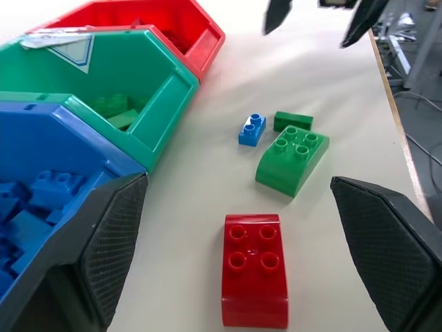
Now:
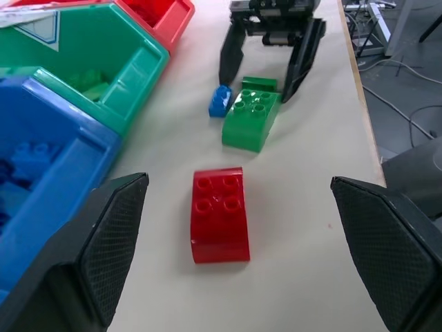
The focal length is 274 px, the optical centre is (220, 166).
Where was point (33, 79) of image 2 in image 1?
[63, 107]
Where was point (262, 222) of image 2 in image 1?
[299, 279]
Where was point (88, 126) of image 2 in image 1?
[115, 158]
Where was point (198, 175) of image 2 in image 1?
[231, 221]
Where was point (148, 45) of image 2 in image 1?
[180, 73]
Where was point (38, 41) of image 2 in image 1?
[69, 62]
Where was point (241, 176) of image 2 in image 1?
[278, 225]
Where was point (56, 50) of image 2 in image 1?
[86, 72]
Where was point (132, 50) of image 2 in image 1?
[163, 78]
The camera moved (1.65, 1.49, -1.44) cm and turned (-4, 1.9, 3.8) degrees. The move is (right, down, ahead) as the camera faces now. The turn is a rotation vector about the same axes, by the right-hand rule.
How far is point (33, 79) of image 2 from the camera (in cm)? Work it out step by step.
Same point in image 1: (63, 107)
Lens distortion: small
Without the rotation = (63, 107) rotated by (4, -1.9, -3.8) degrees = (44, 97)
Disparity in y = 97 − 79 = 18 px
Pixels from centre = 97 − 166 = -69 px
Depth = (focal length × move down − pixels from centre × move ahead) / disparity = (274 × 1.49 − (-69) × (-1.44)) / 18 = (408.26 − 99.36) / 18 = 308.9 / 18 = 17.2 cm
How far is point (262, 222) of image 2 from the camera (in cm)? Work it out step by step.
Same point in image 1: (299, 279)
Lens distortion: small
Without the rotation = (299, 279) rotated by (4, -1.9, -3.8) degrees = (294, 251)
Disparity in x = 294 − 262 = 32 px
Pixels from centre = 294 − 220 = 74 px
Depth = (focal length × move right − pixels from centre × move ahead) / disparity = (274 × 1.65 − 74 × (-1.44)) / 32 = (452.1 − (-106.56)) / 32 = 558.66 / 32 = 17.5 cm
